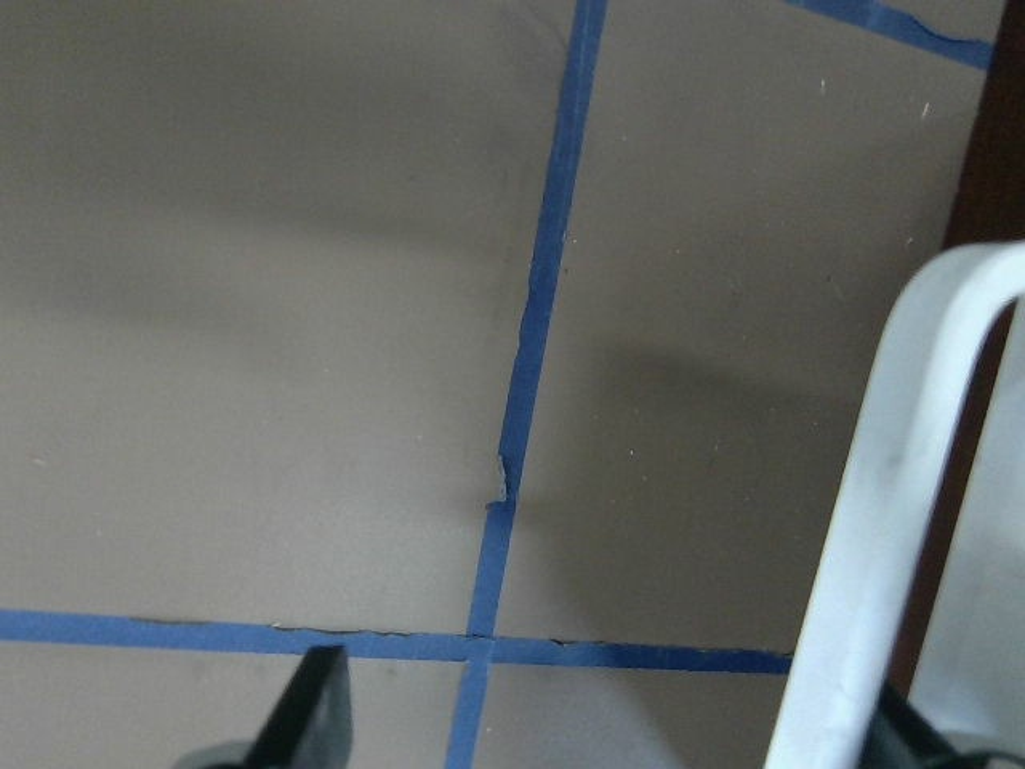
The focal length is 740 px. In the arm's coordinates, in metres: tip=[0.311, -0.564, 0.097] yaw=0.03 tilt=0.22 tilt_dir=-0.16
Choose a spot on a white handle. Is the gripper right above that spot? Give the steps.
White handle: pixel (897, 481)
Going straight down, the gripper lands at: (488, 518)
Gap right in the picture ≈ 0.053 m
Gap up in the picture ≈ 0.043 m
Picture right, in the arm's axes = (cos(yaw), sin(yaw)) = (cos(0.03), sin(0.03)) = (1.000, 0.030)
Picture up, in the arm's axes = (-sin(yaw), cos(yaw)) = (-0.030, 1.000)
Move = gap right × picture right + gap up × picture up = 0.053 × (1.000, 0.030) + 0.043 × (-0.030, 1.000) = (0.052, 0.045) m
Goal = tip + move = (0.311, -0.564) + (0.052, 0.045) = (0.363, -0.519) m
Length of the move = √(0.052² + 0.045²) = 0.069 m
Lined up (within 0.02 m)? 0.069 ≥ 0.02, so no
